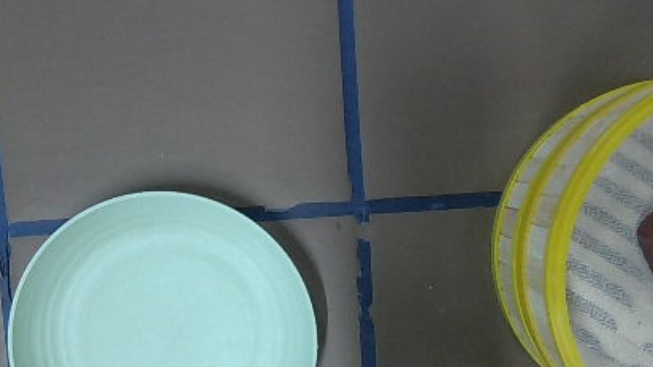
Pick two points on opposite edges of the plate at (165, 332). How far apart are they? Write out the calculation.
True size ≈ 19.9 cm
Edge pixels: (8, 341), (316, 341)
Size in pixels = 316 − 8 = 308 px
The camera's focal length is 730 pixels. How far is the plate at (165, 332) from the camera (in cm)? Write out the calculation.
Depth = focal length × true size / size in pixels = 730 × 19.9 / 308 = 47.2 cm
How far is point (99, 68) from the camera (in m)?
0.487
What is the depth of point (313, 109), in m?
0.491
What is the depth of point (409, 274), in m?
0.502
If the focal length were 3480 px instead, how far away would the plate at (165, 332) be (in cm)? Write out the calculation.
Depth = focal length × true size / size in pixels = 3480 × 19.9 / 308 = 224.8 cm
